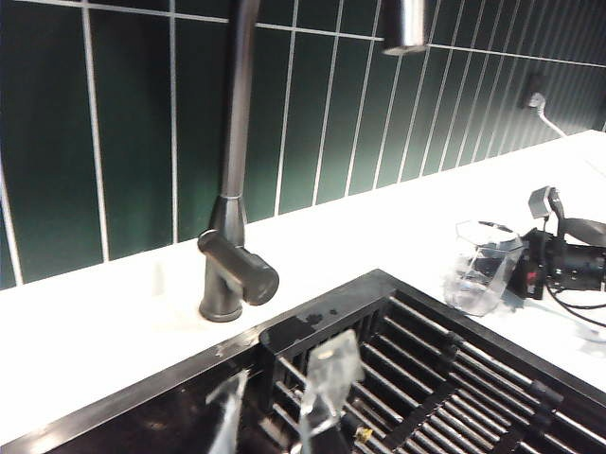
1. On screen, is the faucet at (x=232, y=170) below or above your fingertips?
The faucet at (x=232, y=170) appears above the fingertips in the photo.
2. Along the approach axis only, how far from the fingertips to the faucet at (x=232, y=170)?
The faucet at (x=232, y=170) is 316 mm ahead.
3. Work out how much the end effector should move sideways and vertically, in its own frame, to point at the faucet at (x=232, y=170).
It's 68 mm left and 70 mm down in the gripper's frame.
